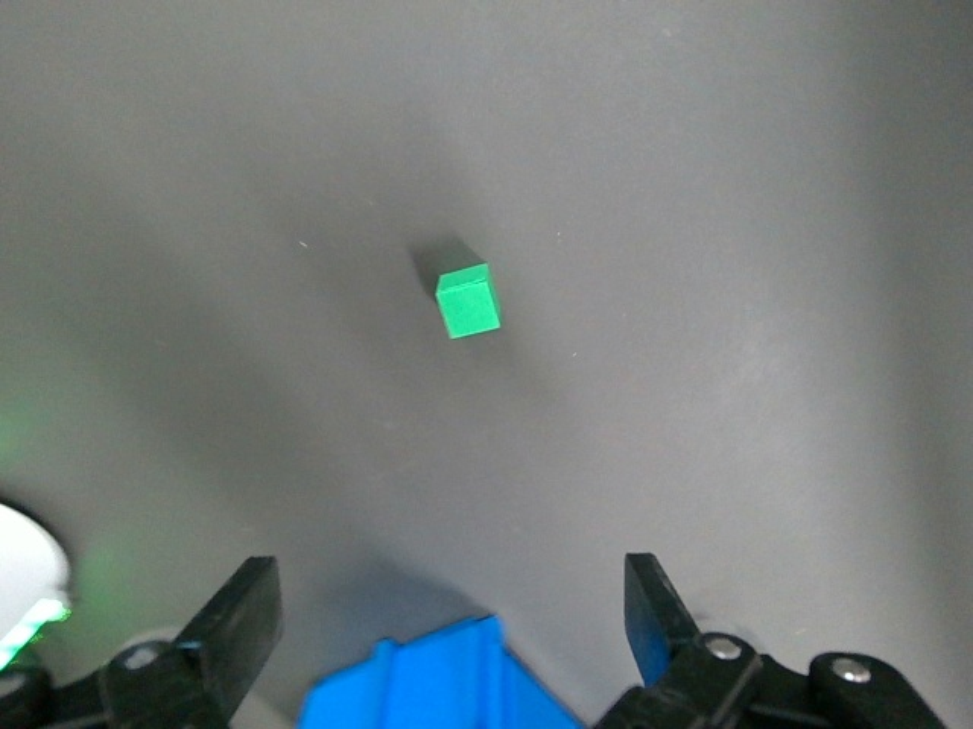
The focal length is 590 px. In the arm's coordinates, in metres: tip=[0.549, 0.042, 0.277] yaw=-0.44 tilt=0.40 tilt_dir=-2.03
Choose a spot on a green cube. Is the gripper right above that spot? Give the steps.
Green cube: pixel (467, 301)
Going straight down, the gripper lands at: (477, 278)
Error right in the image ≈ -0.008 m
Error up in the image ≈ -0.015 m
Image right, in the arm's axes = (cos(yaw), sin(yaw)) = (cos(-0.44), sin(-0.44)) = (0.905, -0.426)
Image up, in the arm's axes = (-sin(yaw), cos(yaw)) = (0.426, 0.905)
Move = error right × image right + error up × image up = -0.008 × (0.905, -0.426) + (-0.015) × (0.426, 0.905) = (-0.014, -0.010) m
Goal = tip + move = (0.549, 0.042) + (-0.014, -0.010) = (0.535, 0.032) m
Distance to move = √((-0.014)² + (-0.010)²) = 0.017 m
Lined up (within 0.02 m)? 0.017 < 0.02, so yes
